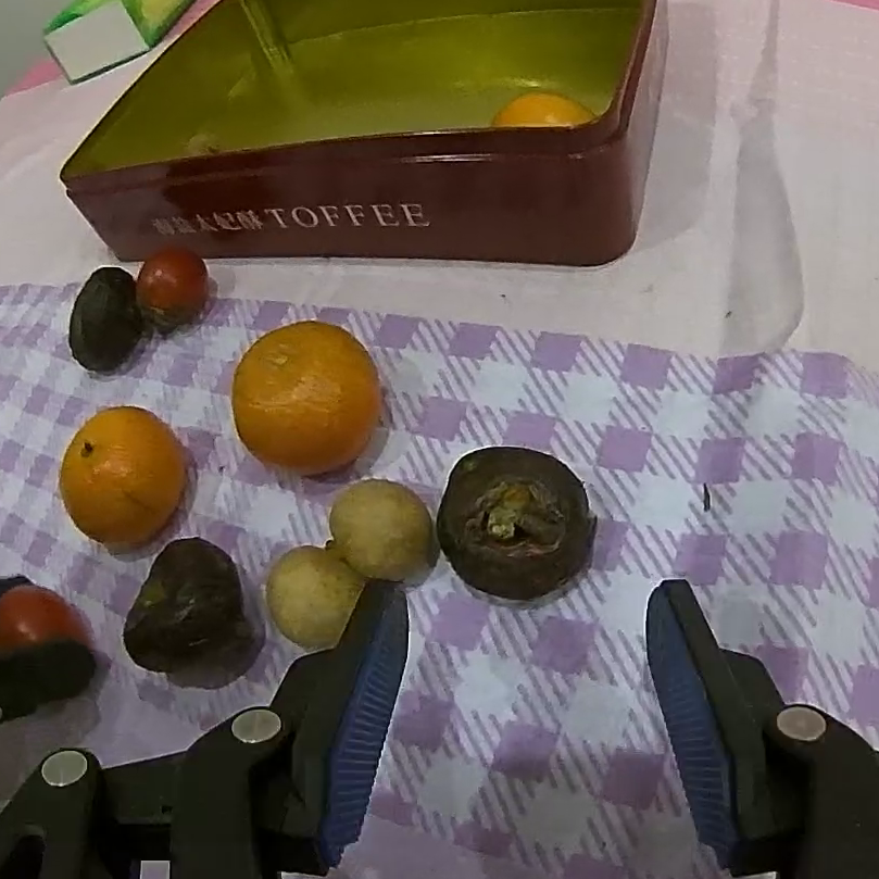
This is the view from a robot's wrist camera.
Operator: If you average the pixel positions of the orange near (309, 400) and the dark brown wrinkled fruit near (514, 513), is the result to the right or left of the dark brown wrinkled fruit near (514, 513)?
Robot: left
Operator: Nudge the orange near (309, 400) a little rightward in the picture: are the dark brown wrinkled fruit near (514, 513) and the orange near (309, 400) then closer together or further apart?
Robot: closer together
